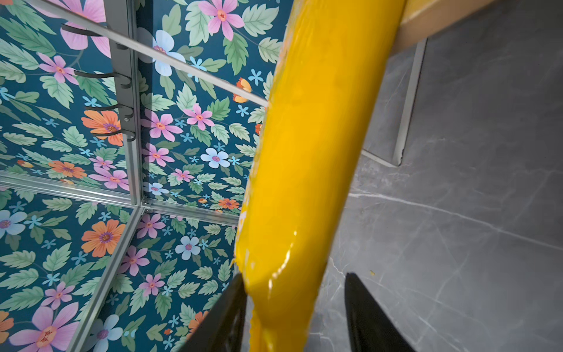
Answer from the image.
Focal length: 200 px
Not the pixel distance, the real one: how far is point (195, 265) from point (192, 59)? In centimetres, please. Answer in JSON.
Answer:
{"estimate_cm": 70.2}
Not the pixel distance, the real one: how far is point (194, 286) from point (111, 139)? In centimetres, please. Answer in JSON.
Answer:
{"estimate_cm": 54.6}
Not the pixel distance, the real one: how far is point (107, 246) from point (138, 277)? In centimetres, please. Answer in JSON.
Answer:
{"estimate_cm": 15.0}
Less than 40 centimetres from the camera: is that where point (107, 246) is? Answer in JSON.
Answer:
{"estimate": false}
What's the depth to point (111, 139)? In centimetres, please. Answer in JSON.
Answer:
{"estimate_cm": 54.6}
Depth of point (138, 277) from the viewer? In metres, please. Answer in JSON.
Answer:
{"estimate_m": 0.676}
